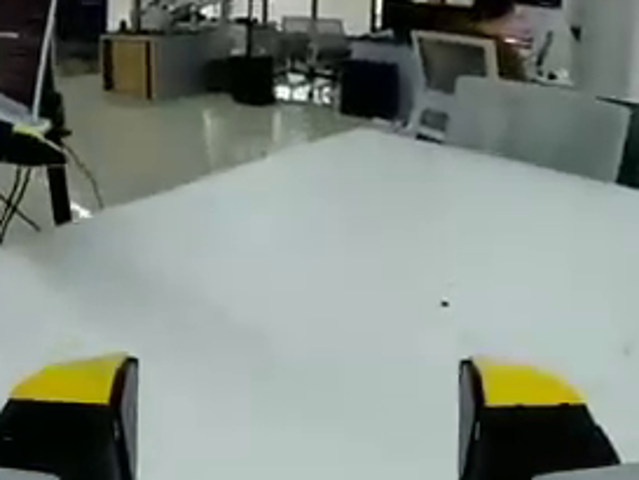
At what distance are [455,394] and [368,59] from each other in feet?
14.135

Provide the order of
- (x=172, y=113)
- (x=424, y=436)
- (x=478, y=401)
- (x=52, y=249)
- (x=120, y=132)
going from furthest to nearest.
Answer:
1. (x=172, y=113)
2. (x=120, y=132)
3. (x=52, y=249)
4. (x=424, y=436)
5. (x=478, y=401)

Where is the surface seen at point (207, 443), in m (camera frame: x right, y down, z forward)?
(-0.082, 0.160, 0.353)

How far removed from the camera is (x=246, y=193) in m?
0.811

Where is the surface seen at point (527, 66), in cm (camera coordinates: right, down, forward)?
(97.1, -75.4, 202.9)

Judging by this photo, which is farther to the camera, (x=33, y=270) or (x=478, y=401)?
(x=33, y=270)

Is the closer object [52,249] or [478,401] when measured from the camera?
[478,401]

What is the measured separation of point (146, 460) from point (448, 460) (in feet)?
0.731

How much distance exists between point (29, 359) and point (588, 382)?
52.5cm

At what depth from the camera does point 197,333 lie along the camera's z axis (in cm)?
47.6

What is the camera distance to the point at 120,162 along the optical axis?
3.115 metres

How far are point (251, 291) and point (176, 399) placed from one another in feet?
0.604

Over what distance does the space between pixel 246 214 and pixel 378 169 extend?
31.7cm

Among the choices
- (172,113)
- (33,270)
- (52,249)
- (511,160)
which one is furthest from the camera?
(172,113)

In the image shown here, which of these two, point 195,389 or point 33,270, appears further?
point 33,270

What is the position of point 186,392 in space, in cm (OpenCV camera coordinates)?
(-11.1, 13.4, 40.1)

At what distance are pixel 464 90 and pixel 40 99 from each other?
98.0 cm

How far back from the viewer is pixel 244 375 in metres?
0.428

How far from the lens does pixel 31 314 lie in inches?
18.27

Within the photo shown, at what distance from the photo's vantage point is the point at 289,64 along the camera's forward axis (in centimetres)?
536.2

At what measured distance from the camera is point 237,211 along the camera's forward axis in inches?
29.22

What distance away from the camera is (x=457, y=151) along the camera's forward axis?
108.0cm

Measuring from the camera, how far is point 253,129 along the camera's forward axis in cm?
393.7
